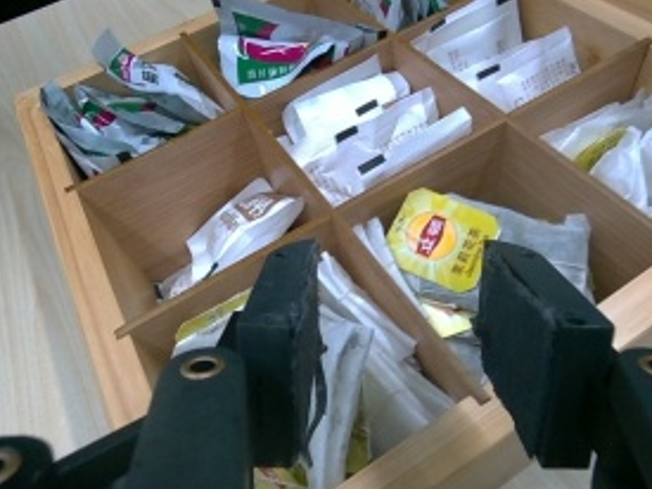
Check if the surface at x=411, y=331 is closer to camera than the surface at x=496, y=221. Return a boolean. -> True
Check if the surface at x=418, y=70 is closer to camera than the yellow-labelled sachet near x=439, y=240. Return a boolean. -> False
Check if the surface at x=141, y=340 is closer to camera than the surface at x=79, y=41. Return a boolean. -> True
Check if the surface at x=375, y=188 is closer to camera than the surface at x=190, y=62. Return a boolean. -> True
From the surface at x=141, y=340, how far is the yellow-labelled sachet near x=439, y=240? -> Approximately 9.4 cm.
